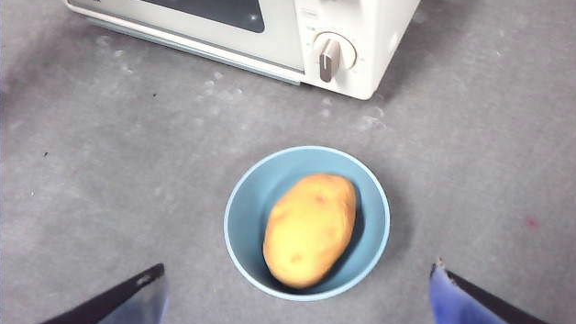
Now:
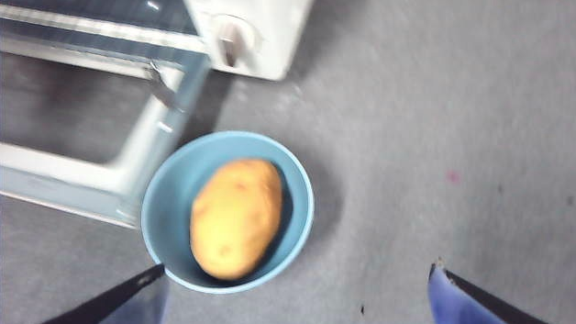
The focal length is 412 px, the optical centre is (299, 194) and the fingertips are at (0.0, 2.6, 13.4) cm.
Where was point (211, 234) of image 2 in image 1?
[285, 241]
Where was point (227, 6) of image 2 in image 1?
[334, 24]
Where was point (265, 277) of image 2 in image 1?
[330, 292]
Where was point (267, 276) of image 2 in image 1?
[332, 291]
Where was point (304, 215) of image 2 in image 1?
[378, 238]
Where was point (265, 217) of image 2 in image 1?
[339, 233]
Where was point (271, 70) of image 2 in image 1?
[362, 90]
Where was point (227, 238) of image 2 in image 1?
[300, 247]
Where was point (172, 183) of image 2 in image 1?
[254, 187]
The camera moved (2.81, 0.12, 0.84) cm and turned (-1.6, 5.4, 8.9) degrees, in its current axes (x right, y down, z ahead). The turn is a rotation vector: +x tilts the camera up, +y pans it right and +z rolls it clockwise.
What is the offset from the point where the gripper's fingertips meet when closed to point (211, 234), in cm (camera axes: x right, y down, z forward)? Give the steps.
Same point in image 1: (285, 241)
Lens distortion: small
With the camera's turn undone = (285, 241) rotated by (1.6, -5.4, -8.9) degrees = (253, 234)
Parallax in x = 253 - 211 = 42 px
Pixels from centre = 253 - 299 = -46 px
Depth = (focal length × move right - pixels from centre × move ahead) / parallax = (412 × 2.81 - (-46) × 0.84) / 42 = (1157.72 - (-38.64)) / 42 = 1196.36 / 42 = 28.5 cm
Right of the camera = (x - centre x) × depth / focal length = (211 - 299) × 28.5 / 412 = -6.1 cm
Down from the camera = (y - centre y) × depth / focal length = (234 - 194) × 28.5 / 412 = 2.8 cm
Offset = (right, down, depth) - fingertips = (-6.1, 2.8, 28.5) - (0.0, 2.6, 13.4) = (-6.1, 0.2, 15.1) cm
Between the fingers? no
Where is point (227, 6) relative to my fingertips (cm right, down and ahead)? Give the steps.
Same point in image 1: (334, 24)
Lens distortion: small
With the camera's turn undone = (334, 24) rotated by (1.6, -5.4, -8.9) degrees = (268, 10)
Parallax in x = 268 - 227 = 41 px
Pixels from centre = 268 - 299 = -31 px
Depth = (focal length × move right - pixels from centre × move ahead) / parallax = (412 × 2.81 - (-31) × 0.84) / 41 = (1157.72 - (-26.04)) / 41 = 1183.76 / 41 = 28.9 cm
Right of the camera = (x - centre x) × depth / focal length = (227 - 299) × 28.9 / 412 = -5.1 cm
Down from the camera = (y - centre y) × depth / focal length = (6 - 194) × 28.9 / 412 = -13.2 cm
Offset = (right, down, depth) - fingertips = (-5.1, -13.2, 28.9) - (0.0, 2.6, 13.4) = (-5.1, -15.8, 15.5) cm
Between the fingers? no
